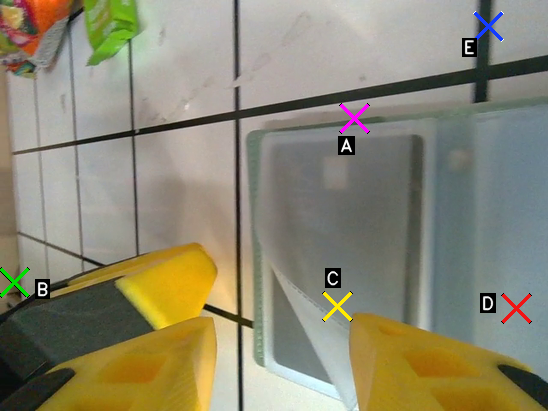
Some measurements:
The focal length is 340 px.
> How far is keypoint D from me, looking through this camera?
I'd estimate 0.085 meters.
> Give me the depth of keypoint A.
Estimated at 0.121 meters.
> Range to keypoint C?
It's 0.116 meters away.
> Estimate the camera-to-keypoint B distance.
I'd estimate 0.494 meters.
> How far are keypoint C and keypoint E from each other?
Around 0.095 meters, point to point.
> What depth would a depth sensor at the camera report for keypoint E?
It's roughly 0.093 meters from the lens.
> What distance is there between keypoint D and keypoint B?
Around 0.610 meters.
